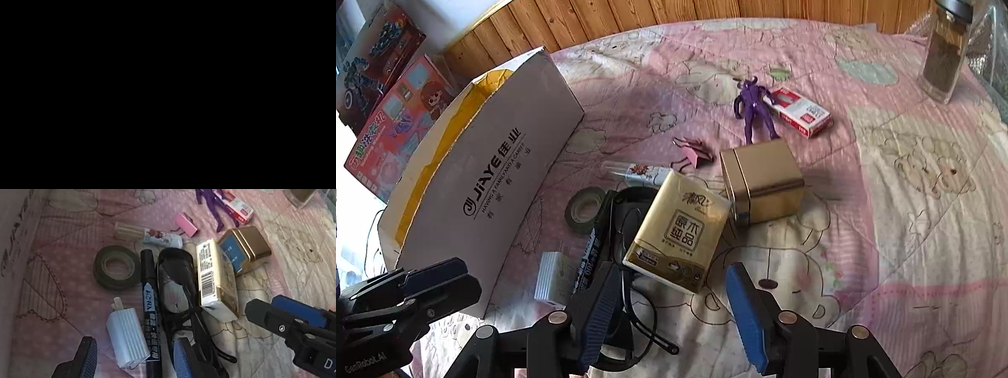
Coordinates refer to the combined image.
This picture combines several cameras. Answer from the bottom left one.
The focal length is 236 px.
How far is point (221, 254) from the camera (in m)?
0.241
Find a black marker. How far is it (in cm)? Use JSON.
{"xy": [150, 315], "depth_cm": 20.8}
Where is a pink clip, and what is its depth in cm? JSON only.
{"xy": [187, 222], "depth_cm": 27.5}
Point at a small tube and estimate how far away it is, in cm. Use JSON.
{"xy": [160, 237], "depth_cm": 25.3}
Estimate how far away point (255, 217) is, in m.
0.351
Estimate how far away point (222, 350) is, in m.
0.224
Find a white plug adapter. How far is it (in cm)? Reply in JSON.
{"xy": [127, 336], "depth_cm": 18.9}
